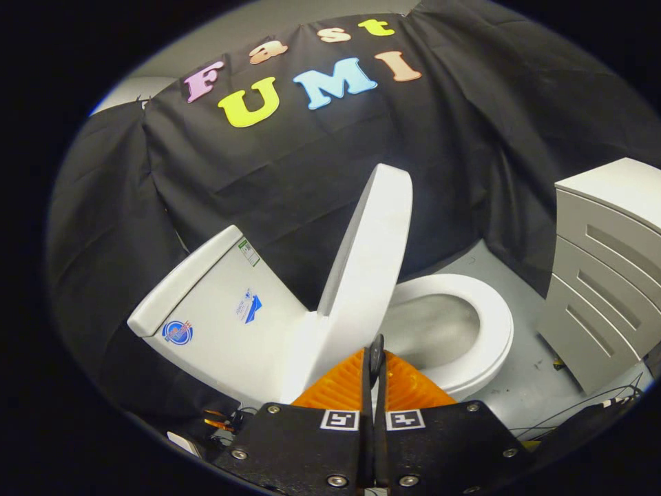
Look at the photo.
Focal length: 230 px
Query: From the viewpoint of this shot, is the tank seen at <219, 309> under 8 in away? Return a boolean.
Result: False
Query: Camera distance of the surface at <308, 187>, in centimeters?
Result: Maybe 98.7 cm.
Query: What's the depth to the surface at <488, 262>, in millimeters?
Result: Somewhere near 883 mm.
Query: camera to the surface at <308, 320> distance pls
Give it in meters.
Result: About 0.528 m.
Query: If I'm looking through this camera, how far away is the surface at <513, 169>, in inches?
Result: That's 25.9 in.
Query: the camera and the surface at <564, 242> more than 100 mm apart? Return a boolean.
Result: True
